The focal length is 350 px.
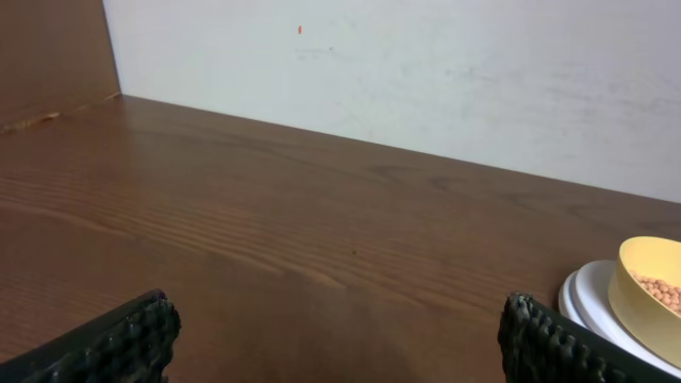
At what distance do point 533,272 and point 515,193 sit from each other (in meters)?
0.17

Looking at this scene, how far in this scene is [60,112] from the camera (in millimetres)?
558

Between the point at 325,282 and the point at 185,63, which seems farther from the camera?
the point at 185,63

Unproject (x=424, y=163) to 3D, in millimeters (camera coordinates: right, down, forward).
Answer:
(128, -44, 546)

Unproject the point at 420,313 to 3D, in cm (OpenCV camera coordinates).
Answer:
(6.8, 10.6, 30.0)

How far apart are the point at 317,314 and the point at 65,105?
0.58m

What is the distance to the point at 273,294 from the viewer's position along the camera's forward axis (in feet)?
0.98

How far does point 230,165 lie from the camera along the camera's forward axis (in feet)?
1.56

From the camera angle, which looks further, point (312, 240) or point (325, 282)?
point (312, 240)

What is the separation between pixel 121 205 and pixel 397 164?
1.202ft

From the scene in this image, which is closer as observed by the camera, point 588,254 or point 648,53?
point 588,254

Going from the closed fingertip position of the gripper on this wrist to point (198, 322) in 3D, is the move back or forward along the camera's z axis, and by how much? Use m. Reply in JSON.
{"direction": "forward", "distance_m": 0.173}

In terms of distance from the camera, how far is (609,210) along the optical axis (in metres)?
0.49

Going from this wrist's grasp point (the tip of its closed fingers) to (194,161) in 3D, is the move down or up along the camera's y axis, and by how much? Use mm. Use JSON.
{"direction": "up", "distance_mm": 75}

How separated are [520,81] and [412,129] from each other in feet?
0.60

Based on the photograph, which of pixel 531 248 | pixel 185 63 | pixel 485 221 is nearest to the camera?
pixel 531 248

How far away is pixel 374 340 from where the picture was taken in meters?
0.27

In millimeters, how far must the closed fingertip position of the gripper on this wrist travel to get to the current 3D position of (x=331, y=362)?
183

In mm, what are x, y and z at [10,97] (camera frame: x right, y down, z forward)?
(-478, -135, 492)

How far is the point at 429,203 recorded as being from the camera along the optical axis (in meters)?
0.45

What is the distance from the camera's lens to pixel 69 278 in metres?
0.29

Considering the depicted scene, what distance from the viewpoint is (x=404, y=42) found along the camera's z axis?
536 mm

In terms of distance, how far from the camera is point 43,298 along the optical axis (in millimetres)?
271

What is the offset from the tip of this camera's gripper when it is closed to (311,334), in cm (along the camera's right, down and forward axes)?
(-2.4, 7.9, 17.6)

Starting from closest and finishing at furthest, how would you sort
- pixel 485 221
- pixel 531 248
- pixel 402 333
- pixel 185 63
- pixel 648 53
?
pixel 402 333
pixel 531 248
pixel 485 221
pixel 648 53
pixel 185 63

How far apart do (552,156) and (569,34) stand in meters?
0.19

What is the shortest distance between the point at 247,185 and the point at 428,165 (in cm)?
27.9
